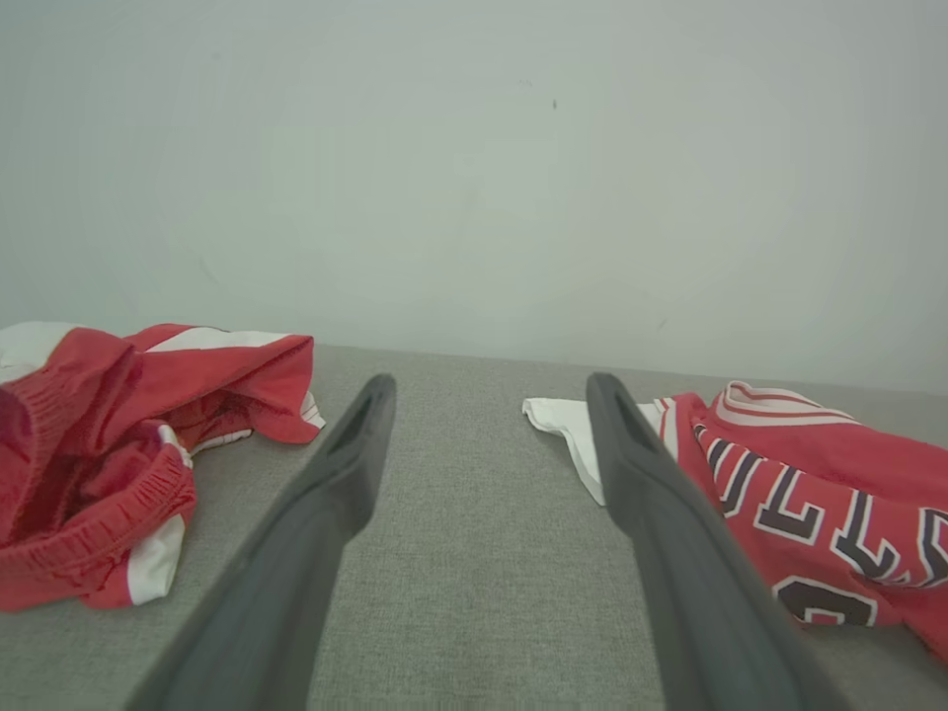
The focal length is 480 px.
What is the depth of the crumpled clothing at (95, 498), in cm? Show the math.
Actual span ≈ 12.9 cm
Edge pixels: (95, 330), (95, 607)
Span in pixels = 607 - 330 = 277 px
Depth = focal length · actual span / span in pixels = 480 · 12.9 / 277 = 22.4 cm
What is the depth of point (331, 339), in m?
0.620
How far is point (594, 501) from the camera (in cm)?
28.7
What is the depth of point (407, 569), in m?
0.237
